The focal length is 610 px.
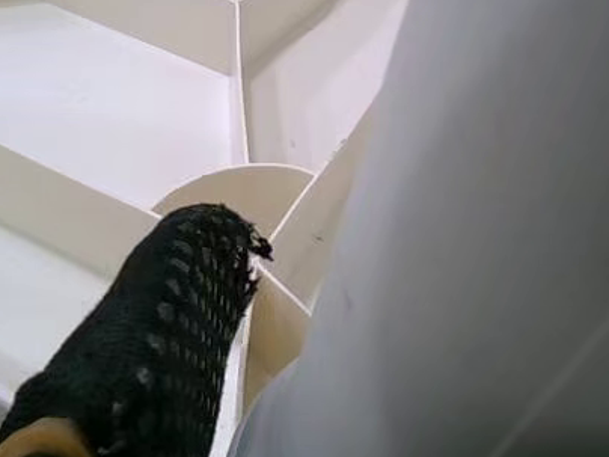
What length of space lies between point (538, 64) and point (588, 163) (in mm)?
10

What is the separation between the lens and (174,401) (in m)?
0.065

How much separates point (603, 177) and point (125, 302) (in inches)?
2.04

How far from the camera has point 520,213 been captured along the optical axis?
0.193 ft

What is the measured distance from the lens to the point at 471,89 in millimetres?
59

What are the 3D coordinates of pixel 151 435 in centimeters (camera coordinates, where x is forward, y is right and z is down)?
(6.2, -1.5, 2.0)

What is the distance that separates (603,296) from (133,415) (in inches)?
1.85

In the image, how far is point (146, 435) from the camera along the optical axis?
6.2cm

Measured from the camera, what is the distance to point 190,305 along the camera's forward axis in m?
0.073

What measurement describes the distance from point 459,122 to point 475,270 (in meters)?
0.016

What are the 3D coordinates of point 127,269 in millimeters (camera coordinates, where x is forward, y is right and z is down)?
(80, -22, 5)

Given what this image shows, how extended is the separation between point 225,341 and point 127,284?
1.5 cm

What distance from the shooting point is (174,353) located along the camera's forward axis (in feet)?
0.220

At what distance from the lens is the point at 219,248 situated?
0.088 meters

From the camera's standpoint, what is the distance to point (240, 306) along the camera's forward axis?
9.2 cm

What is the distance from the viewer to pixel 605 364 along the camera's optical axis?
0.199ft

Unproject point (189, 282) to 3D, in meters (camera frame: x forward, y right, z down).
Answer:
(0.076, -0.014, 0.006)
